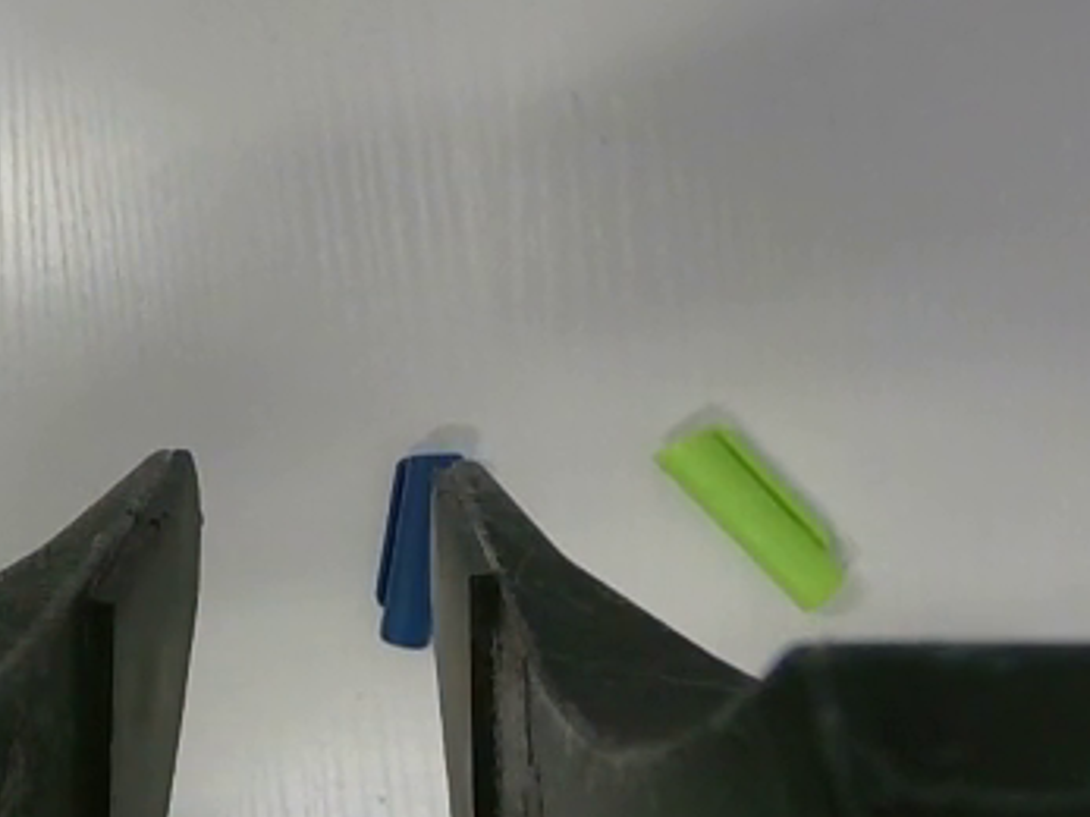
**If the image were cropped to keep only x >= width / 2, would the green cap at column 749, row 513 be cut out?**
No

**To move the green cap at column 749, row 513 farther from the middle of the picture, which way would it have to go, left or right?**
Right

